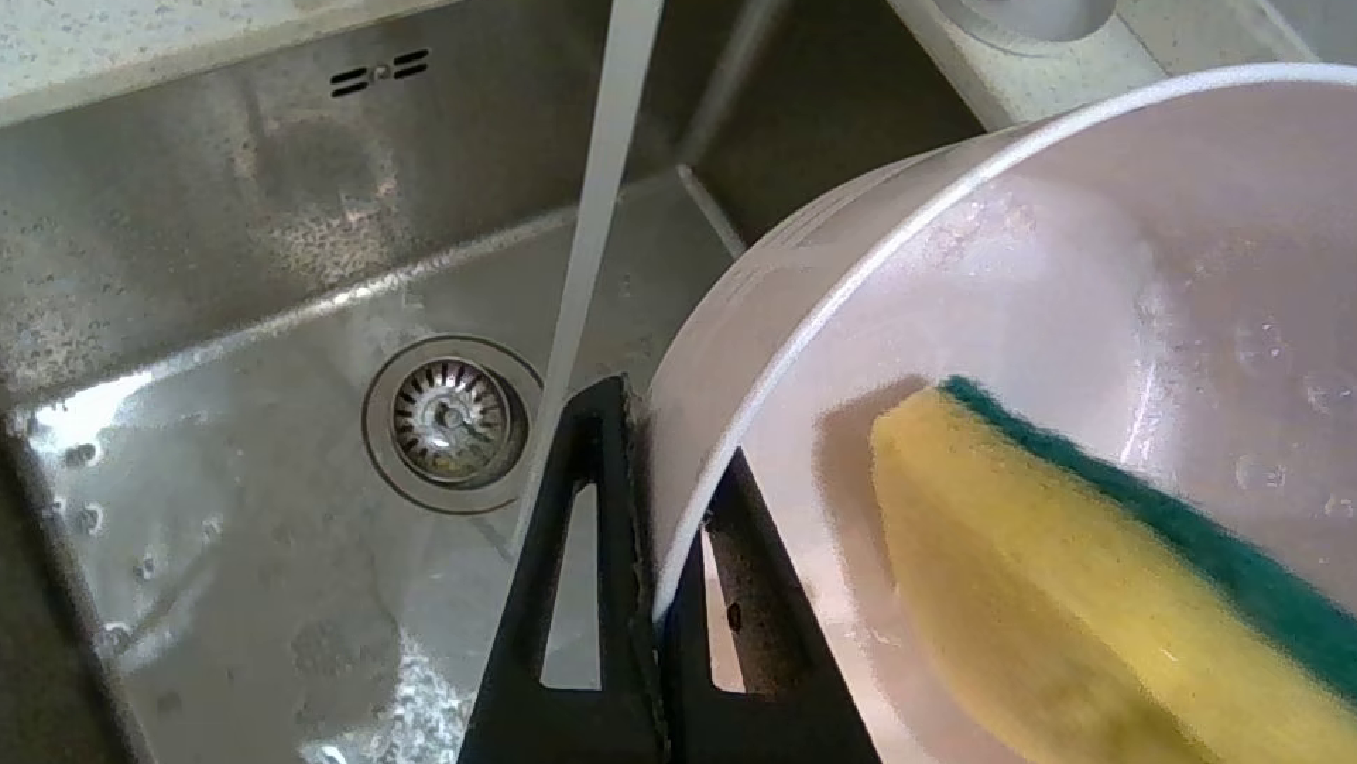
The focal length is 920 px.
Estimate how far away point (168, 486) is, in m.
0.517
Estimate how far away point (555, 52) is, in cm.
47.7
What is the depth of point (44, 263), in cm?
42.1
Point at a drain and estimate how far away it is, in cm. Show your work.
Position in the image: (455, 390)
Opposite edges: (365, 407), (527, 438)
Span in pixels = √((527 − 365)² + (438 − 407)²) = 165 px
Physical span ≈ 10.0 cm
Depth = focal length × physical span / span in pixels = 920 × 10.0 / 165 = 55.8 cm
